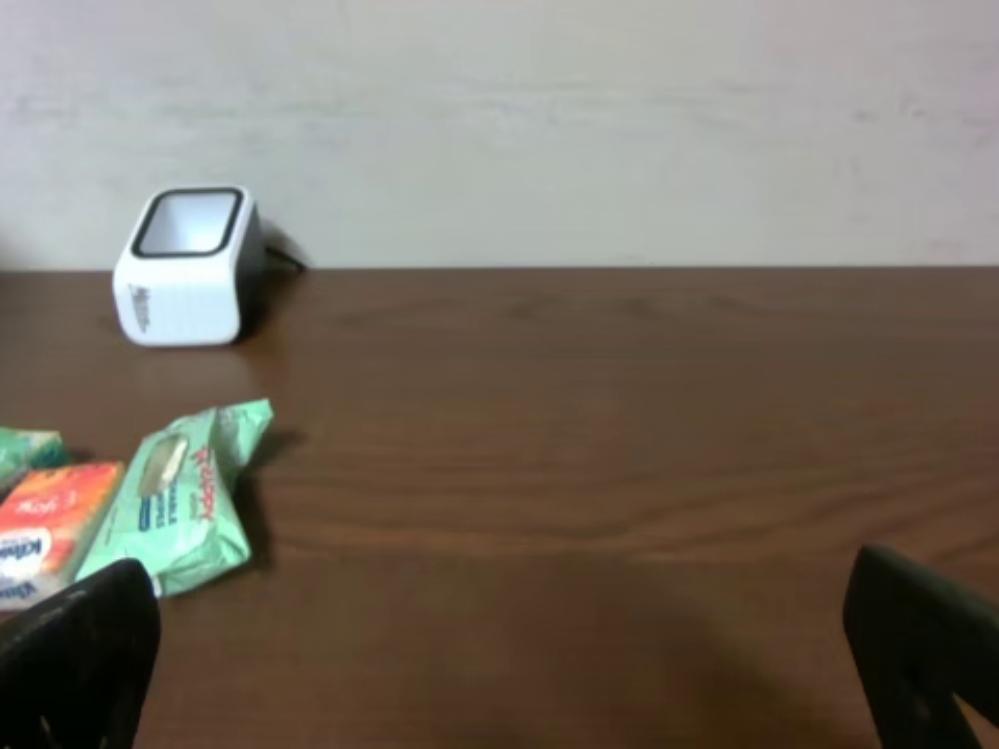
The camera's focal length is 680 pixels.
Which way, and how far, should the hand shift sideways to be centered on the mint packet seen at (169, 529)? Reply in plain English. 14.0 cm left, approximately.
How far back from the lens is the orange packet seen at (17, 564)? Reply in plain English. 28.2 cm or so.
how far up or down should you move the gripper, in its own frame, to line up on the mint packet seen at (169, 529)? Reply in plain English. The up/down move of the end effector in its own frame that lines it up with the mint packet seen at (169, 529) is 11.2 cm down.
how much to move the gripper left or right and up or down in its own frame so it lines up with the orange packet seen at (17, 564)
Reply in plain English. The gripper should go 20.0 cm left and 12.0 cm down.
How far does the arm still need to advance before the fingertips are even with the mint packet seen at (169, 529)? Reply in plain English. 16.4 cm along the approach axis.
